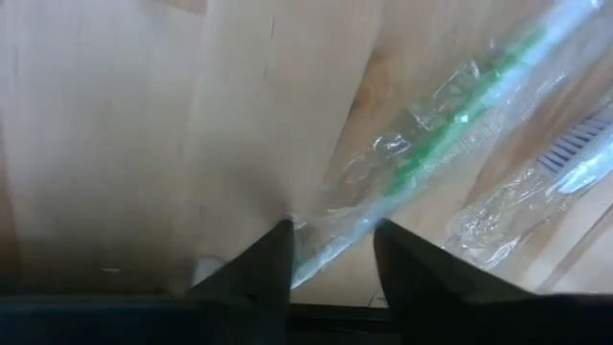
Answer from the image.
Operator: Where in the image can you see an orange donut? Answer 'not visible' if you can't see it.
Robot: not visible
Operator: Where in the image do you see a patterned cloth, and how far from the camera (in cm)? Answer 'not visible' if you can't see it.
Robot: not visible
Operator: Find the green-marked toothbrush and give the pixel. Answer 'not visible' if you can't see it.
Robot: (437, 144)
